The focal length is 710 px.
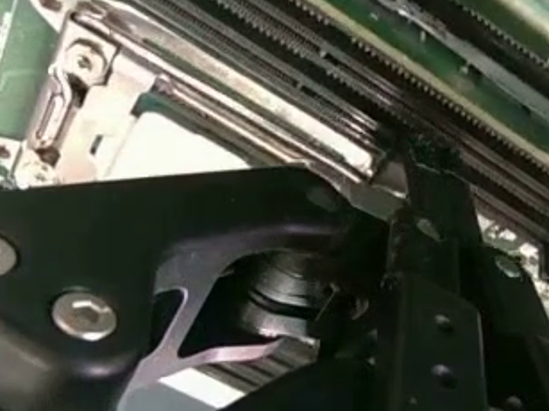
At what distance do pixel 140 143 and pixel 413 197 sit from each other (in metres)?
0.075

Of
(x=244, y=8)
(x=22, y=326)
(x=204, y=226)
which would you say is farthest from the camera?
(x=244, y=8)

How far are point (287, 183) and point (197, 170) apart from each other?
0.225ft

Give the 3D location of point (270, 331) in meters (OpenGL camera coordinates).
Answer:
(0.000, -0.019, -0.109)

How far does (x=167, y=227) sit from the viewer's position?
9.0 centimetres

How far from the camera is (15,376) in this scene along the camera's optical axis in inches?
2.74

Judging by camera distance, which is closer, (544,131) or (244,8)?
(544,131)

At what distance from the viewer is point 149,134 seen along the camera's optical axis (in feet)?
0.562

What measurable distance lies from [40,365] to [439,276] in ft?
0.191

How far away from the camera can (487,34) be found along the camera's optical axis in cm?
13.6

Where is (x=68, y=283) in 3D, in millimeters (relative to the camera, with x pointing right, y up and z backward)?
(-21, -8, -76)

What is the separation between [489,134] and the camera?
15.5 cm

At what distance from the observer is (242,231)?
0.097 m

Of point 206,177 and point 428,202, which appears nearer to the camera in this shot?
point 206,177

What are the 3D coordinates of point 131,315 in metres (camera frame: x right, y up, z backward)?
(-0.015, -0.011, -0.076)

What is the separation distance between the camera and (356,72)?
149mm

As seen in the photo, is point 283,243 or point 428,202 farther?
point 428,202

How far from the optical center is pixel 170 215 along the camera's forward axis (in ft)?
0.303

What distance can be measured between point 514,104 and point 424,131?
0.035m

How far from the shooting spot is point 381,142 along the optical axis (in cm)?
16.1

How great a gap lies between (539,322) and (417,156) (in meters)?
0.052

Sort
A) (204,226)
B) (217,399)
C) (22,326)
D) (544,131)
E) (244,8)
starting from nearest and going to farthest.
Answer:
1. (22,326)
2. (204,226)
3. (544,131)
4. (244,8)
5. (217,399)

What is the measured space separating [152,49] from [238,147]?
2.9cm
